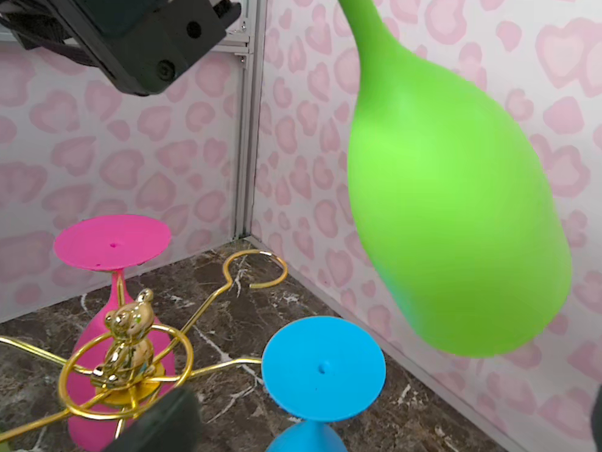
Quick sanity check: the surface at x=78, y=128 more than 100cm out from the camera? Nope
